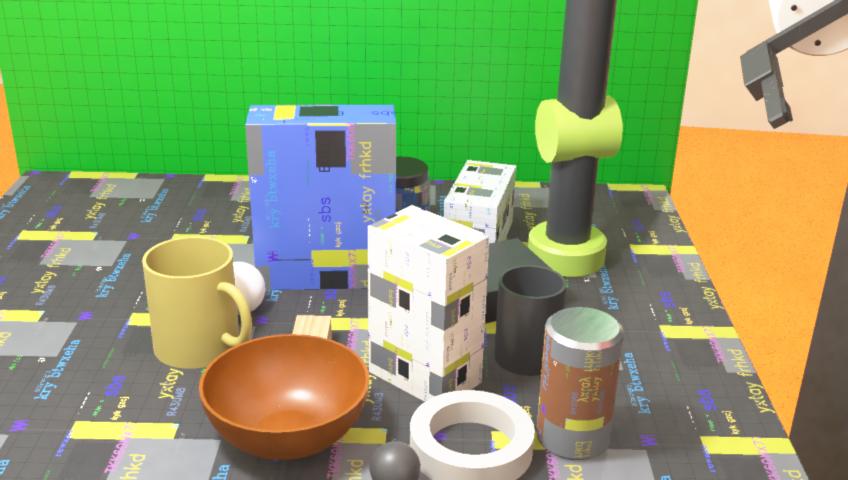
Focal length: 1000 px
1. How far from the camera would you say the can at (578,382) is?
Approximately 83.9 centimeters.
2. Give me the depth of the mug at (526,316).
Approximately 96.4 centimeters.
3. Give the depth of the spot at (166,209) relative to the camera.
The depth is 131.8 centimeters.
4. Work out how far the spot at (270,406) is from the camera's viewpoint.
Looks like 93.2 centimeters.
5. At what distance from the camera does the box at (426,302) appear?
90.2 centimeters from the camera.
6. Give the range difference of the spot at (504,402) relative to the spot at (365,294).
Approximately -21.7 centimeters.
